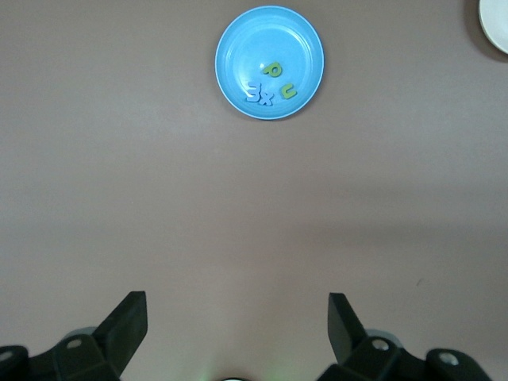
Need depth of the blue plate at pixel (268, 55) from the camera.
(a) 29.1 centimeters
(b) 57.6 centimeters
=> b
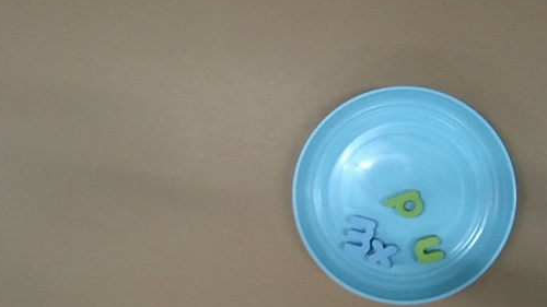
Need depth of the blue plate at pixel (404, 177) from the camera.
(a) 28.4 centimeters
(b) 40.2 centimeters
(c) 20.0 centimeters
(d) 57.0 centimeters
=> b
